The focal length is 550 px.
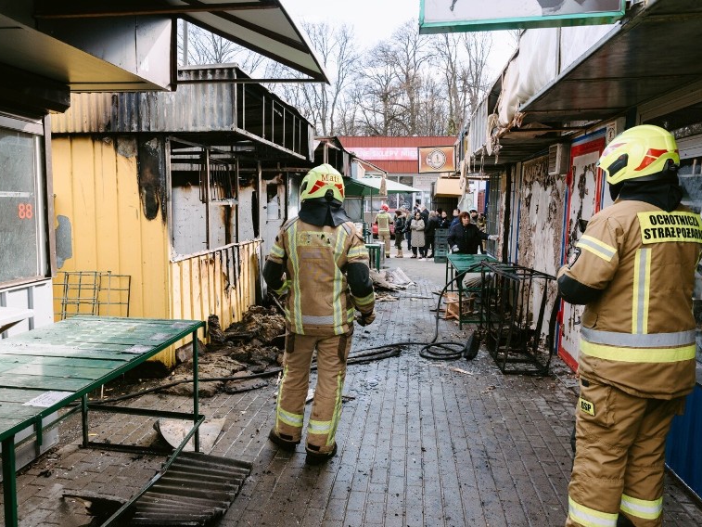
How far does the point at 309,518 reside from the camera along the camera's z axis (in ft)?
11.1

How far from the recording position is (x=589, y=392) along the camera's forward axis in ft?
9.42

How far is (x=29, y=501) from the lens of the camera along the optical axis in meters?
3.58

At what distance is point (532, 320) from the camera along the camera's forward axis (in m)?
8.31

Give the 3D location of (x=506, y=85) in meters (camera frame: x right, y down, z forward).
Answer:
(1.54, -1.76, 5.45)

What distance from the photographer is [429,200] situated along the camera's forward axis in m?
34.6

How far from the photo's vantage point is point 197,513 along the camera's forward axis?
3.28 meters

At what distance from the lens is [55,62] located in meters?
3.79

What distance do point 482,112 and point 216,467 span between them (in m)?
6.15

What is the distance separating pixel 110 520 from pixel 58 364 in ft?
2.90

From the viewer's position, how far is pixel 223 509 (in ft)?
11.0

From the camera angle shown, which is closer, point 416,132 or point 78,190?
point 78,190

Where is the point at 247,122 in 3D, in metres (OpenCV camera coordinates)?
(-1.56, -2.12, 8.20)

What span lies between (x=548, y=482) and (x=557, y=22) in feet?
9.77

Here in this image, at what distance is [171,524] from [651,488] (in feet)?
8.76

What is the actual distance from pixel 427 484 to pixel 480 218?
13.7 metres

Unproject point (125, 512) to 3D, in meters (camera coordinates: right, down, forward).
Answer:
(-1.37, 1.51, 3.30)

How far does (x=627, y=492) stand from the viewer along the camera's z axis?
9.67 feet

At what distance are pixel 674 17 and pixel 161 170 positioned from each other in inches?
199

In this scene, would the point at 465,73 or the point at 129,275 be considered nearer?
the point at 129,275

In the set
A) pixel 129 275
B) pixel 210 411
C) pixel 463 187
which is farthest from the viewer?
pixel 463 187

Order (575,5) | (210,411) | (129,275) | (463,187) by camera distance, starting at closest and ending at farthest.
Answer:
(575,5), (210,411), (129,275), (463,187)

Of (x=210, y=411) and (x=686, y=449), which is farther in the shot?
(x=210, y=411)
